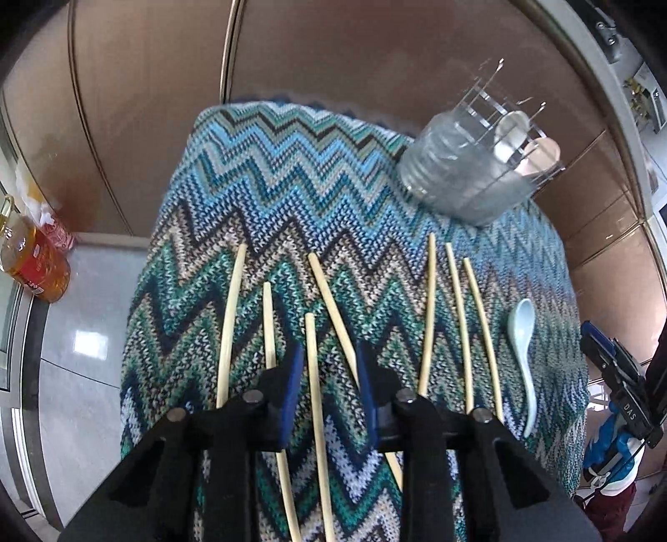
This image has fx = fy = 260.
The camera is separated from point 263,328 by 15 centimetres.
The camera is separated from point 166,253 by 14 centimetres.
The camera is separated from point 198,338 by 13 centimetres.
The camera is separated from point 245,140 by 20 centimetres.
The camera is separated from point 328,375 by 15 centimetres.
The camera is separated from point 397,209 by 23 centimetres.
